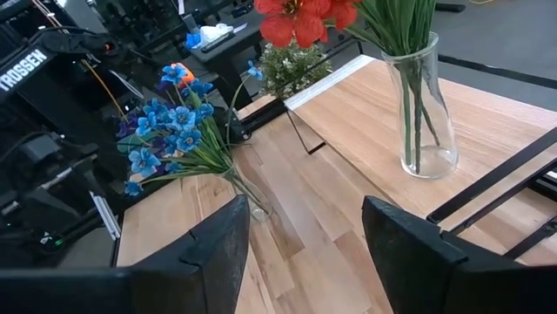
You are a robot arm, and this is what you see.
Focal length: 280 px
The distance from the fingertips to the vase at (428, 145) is 23 centimeters.
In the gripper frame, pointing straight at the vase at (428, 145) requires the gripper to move down.
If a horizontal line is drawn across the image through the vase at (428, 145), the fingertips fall below it.
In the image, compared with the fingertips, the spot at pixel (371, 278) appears lower.
